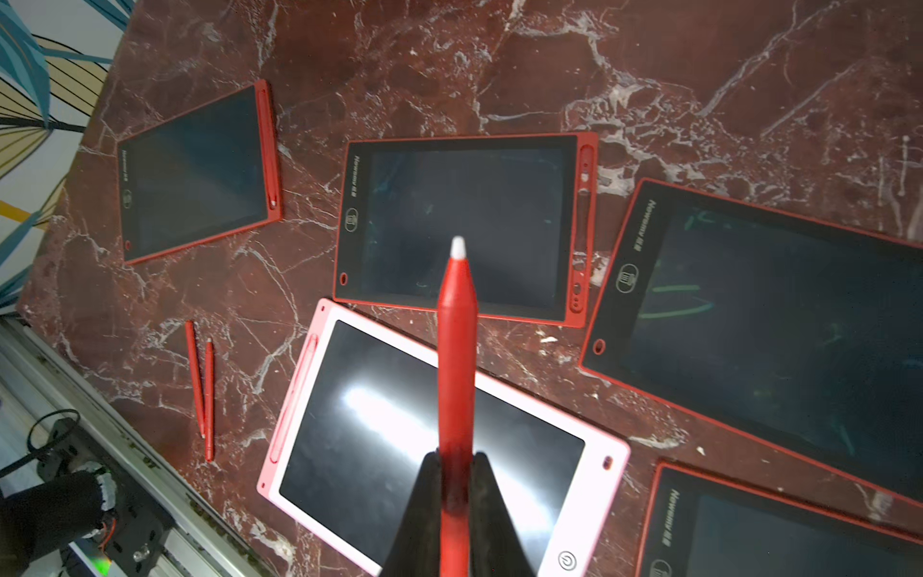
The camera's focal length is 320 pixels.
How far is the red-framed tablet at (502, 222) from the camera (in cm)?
28.3
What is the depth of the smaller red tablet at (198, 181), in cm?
37.3
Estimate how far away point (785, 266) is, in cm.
22.0
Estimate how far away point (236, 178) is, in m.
0.34
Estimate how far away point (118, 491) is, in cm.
34.8
